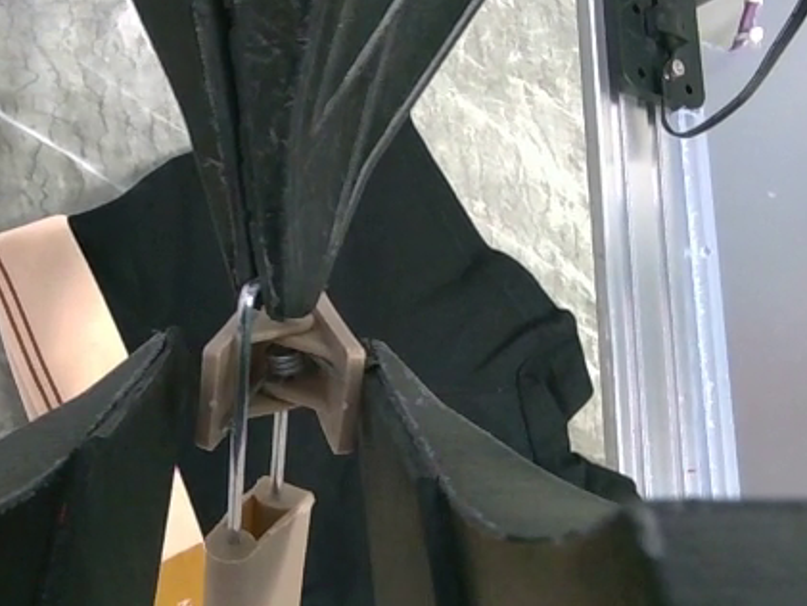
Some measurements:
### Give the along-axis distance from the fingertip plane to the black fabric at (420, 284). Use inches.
4.8 inches ahead.

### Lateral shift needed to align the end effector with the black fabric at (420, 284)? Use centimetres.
For the black fabric at (420, 284): 5.7 centimetres right.

